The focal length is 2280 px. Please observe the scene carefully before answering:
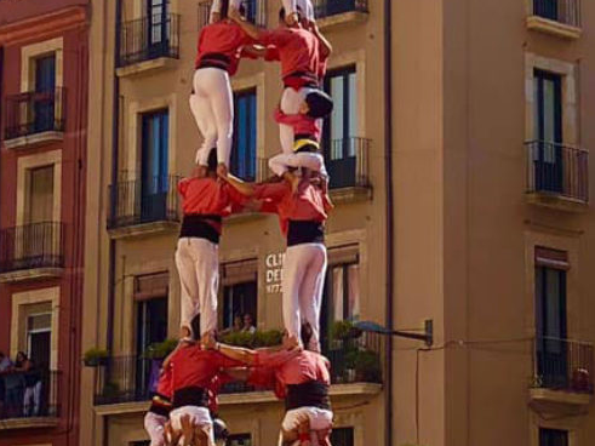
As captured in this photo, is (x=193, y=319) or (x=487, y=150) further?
(x=487, y=150)

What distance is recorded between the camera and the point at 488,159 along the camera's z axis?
140 ft

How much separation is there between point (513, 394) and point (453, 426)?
1648 millimetres

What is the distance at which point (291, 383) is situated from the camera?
23656 mm

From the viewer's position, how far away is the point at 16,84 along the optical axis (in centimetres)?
5101

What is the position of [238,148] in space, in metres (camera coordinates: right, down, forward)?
(-1.20, -1.50, 45.85)

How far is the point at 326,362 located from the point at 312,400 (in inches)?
32.8

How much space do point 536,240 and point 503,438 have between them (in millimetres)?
3952

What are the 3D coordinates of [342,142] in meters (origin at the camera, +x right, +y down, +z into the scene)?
(0.86, -1.54, 43.54)

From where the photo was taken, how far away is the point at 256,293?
44.9 m

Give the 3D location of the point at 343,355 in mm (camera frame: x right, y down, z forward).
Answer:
(854, 2461, 42211)

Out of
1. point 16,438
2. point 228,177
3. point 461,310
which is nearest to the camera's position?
point 228,177

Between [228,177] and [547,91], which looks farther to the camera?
[547,91]

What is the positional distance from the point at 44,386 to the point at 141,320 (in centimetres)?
279

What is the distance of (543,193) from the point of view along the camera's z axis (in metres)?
42.9

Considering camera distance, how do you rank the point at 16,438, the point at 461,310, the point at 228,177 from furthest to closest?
1. the point at 16,438
2. the point at 461,310
3. the point at 228,177

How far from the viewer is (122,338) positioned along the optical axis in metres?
47.5

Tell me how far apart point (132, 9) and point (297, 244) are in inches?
996

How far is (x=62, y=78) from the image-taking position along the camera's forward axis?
4987 centimetres

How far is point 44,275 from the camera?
161ft

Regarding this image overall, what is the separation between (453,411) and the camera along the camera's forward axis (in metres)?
41.1

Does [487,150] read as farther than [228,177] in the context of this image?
Yes

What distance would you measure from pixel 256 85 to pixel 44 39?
7088 millimetres
